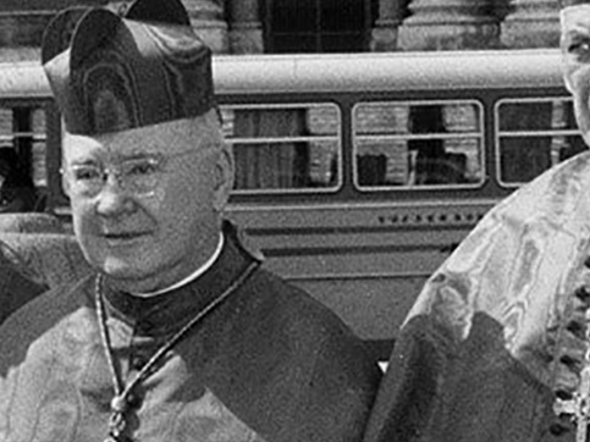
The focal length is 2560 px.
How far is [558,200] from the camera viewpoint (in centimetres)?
458

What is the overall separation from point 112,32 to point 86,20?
5 cm

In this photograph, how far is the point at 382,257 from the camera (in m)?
19.6

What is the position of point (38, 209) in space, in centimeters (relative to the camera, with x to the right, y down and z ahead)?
(-191, -9, 1918)

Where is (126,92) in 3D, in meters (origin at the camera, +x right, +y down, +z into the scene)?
(-0.28, -0.22, 4.35)

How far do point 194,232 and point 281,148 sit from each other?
50.0 ft

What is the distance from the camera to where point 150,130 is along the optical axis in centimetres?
435

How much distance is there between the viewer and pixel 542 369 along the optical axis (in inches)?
173

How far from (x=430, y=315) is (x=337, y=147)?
14.9 m

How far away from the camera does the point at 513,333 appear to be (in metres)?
4.47

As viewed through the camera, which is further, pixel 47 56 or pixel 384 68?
pixel 384 68

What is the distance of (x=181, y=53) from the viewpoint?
174 inches

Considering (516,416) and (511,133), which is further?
(511,133)

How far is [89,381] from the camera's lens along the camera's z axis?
4450 mm

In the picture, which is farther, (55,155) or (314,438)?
(55,155)

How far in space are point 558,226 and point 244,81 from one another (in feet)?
49.4

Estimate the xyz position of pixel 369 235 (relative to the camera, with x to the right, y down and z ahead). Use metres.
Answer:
(0.57, 0.11, 19.56)

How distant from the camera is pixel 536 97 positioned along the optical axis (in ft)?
63.5

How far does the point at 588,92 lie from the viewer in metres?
4.41

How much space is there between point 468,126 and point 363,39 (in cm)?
1054

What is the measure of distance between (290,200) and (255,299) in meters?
15.1
